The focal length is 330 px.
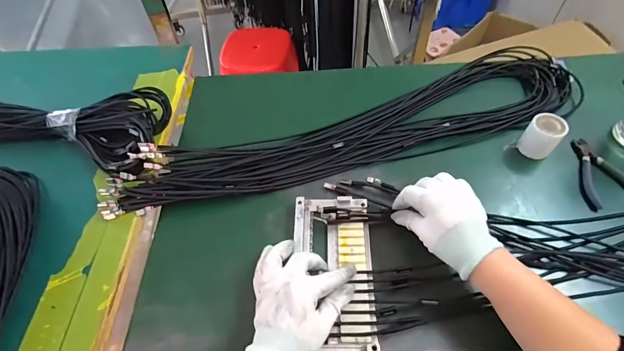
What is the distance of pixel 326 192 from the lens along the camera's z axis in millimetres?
480

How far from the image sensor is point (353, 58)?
953 millimetres

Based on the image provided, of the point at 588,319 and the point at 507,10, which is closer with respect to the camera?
the point at 588,319

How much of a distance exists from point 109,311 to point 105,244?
3.61 inches

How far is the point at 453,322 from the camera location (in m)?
0.38

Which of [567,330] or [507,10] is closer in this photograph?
[567,330]

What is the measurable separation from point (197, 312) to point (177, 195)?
169mm

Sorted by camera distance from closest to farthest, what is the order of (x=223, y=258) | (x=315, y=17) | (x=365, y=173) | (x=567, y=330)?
1. (x=567, y=330)
2. (x=223, y=258)
3. (x=365, y=173)
4. (x=315, y=17)

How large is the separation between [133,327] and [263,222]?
0.20m

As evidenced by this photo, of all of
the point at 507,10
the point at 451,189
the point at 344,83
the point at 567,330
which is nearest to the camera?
the point at 567,330

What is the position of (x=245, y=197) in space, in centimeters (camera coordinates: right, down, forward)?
(-9.6, 3.3, 47.8)

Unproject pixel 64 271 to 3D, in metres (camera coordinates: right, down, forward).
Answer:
(-0.309, 0.120, 0.413)

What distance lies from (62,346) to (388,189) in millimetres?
437

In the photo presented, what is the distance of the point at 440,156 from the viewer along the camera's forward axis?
505 millimetres

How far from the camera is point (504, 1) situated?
1.69 m

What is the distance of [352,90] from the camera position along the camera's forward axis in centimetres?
66.9

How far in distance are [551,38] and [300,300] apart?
4.653 feet

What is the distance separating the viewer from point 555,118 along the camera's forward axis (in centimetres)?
46.8

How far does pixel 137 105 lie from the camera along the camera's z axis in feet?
1.73

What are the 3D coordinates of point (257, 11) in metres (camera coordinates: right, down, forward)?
(-0.232, -0.703, 1.449)

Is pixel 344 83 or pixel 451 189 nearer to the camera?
pixel 451 189

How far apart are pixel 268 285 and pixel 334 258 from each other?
0.313 ft

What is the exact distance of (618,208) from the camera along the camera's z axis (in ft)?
1.43
